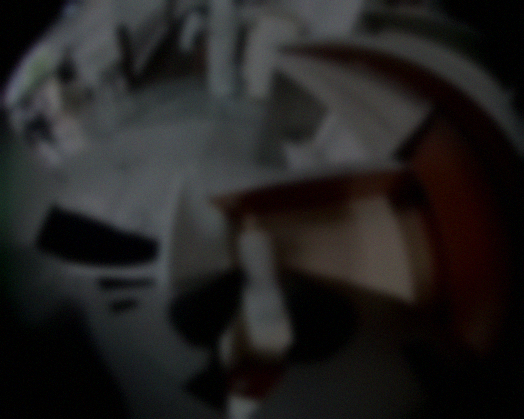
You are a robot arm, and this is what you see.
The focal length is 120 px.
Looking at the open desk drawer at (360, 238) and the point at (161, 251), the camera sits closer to the point at (161, 251).
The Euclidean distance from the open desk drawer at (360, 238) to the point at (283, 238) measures 8.3 centimeters.
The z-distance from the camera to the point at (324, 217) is 12.6 centimeters.
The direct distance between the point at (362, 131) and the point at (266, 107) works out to 60.4 centimeters.
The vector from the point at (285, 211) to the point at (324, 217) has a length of 4.2 centimeters.
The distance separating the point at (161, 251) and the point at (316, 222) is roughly 13.8 centimeters.
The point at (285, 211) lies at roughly 13.8 centimeters from the camera.
